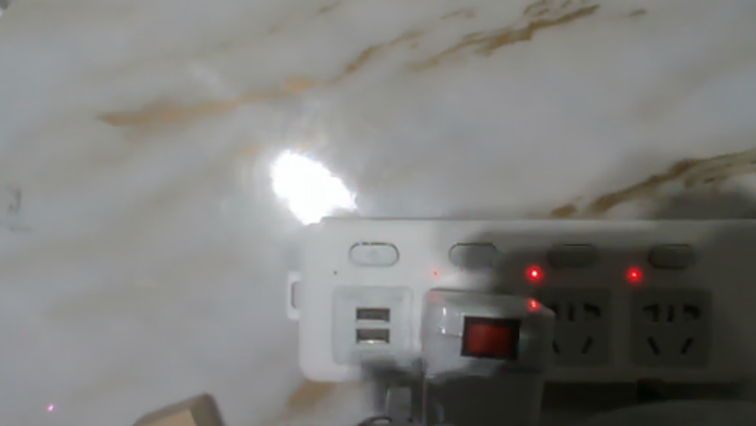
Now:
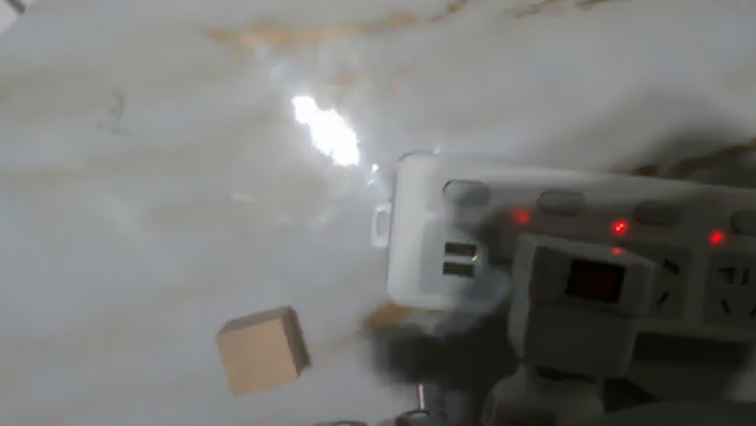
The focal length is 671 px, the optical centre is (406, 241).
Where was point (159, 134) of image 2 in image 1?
[59, 225]
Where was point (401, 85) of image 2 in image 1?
[302, 150]
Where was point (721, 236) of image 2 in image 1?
[639, 272]
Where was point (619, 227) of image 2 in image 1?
[533, 273]
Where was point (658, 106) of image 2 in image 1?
[567, 146]
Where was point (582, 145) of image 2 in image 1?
[495, 192]
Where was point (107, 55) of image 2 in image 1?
[0, 151]
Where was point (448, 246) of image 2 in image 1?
[360, 312]
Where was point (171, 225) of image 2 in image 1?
[78, 317]
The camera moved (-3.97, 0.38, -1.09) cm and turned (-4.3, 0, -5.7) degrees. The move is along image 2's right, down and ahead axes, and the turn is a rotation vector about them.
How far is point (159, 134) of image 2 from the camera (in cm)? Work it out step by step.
Same point in image 1: (59, 225)
Lens distortion: small
Without the rotation = (59, 225) rotated by (4.3, 0, 5.7) degrees = (63, 140)
Shift in x = 63 − 159 = -96 px
Pixels from centre = 63 − 406 = -343 px
Depth = (focal length × move right − pixels from centre × move ahead) / shift = (671 × (-3.97) − (-343) × (-1.09)) / (-96) = (-2663.87 − 373.87) / (-96) = -3037.74 / (-96) = 31.6 cm
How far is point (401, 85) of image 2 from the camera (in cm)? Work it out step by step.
Same point in image 1: (302, 150)
Lens distortion: small
Without the rotation = (302, 150) rotated by (4.3, 0, 5.7) degrees = (313, 88)
Shift in x = 313 − 401 = -88 px
Pixels from centre = 313 − 406 = -93 px
Depth = (focal length × move right − pixels from centre × move ahead) / shift = (671 × (-3.97) − (-93) × (-1.09)) / (-88) = (-2663.87 − 101.37) / (-88) = -2765.24 / (-88) = 31.4 cm
